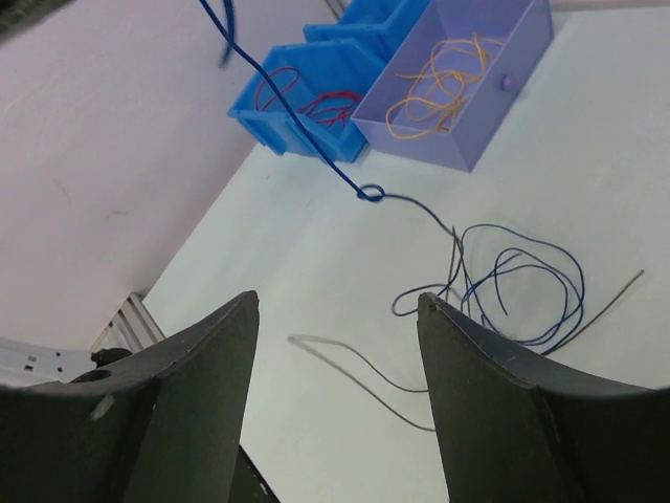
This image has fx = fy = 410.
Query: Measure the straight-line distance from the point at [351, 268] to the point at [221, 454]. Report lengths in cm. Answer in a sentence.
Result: The vector from the point at [351, 268] to the point at [221, 454] has a length of 43.2 cm.
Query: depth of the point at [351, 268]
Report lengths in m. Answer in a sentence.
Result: Relative to the camera, the point at [351, 268] sits at a depth of 0.532 m.
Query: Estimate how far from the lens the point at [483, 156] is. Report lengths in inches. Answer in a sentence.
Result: The point at [483, 156] lies at roughly 19.7 in from the camera.
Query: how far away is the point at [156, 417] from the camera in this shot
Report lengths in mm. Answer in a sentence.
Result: The point at [156, 417] has a depth from the camera of 68 mm.
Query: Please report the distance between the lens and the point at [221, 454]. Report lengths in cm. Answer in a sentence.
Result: In this image, the depth of the point at [221, 454] is roughly 10.4 cm.
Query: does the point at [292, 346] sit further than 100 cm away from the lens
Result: Nope.
